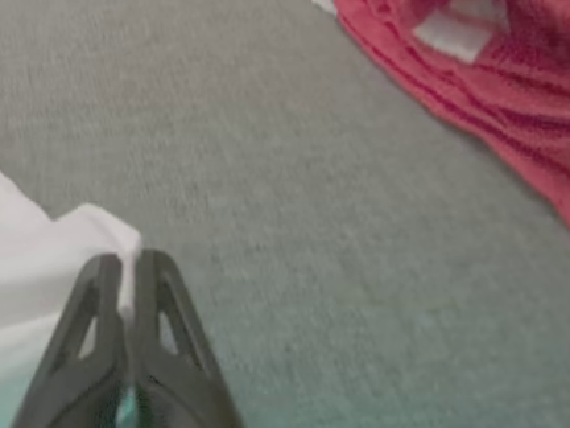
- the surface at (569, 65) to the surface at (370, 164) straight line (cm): 6
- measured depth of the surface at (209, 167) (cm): 17
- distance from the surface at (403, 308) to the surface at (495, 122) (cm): 6
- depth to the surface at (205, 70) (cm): 21
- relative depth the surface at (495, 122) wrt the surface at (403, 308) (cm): 4
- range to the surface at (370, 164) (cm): 18
